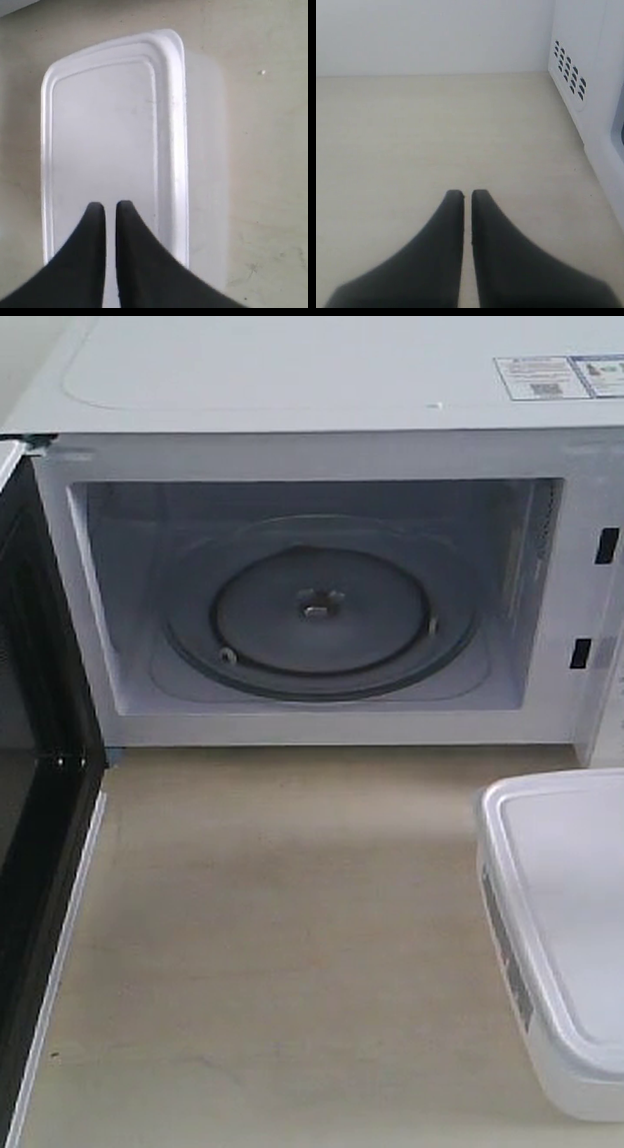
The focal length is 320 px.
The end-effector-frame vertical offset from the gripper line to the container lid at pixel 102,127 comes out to 0.7 centimetres up.
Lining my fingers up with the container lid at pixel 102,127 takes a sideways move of 0.2 centimetres left.
